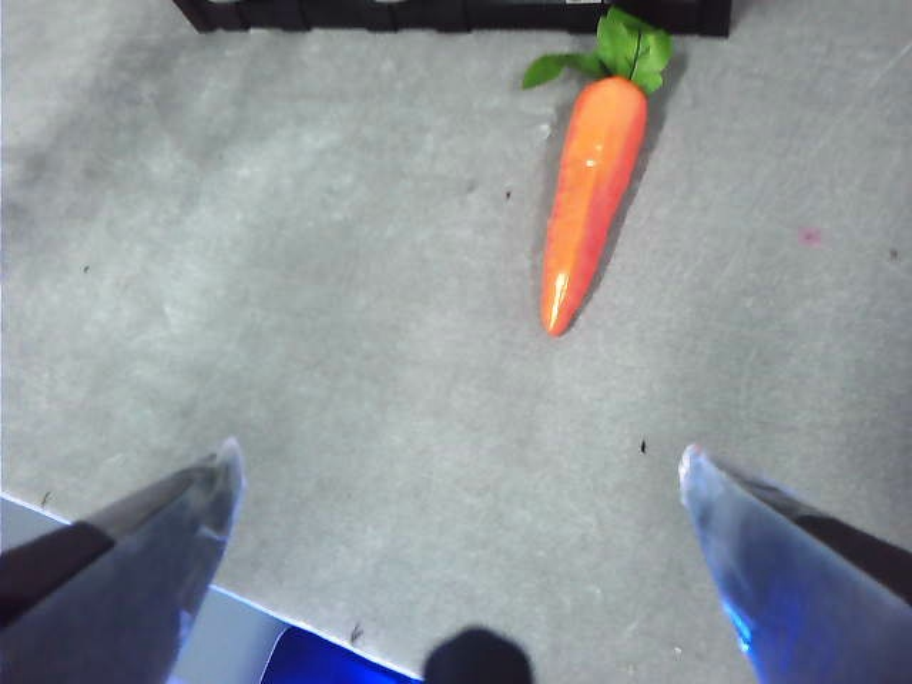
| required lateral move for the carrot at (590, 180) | right |
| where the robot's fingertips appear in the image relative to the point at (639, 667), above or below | above |
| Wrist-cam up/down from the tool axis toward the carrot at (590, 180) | up |
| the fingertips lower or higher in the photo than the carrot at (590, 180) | lower |
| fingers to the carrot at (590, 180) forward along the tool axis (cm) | 21.8 |
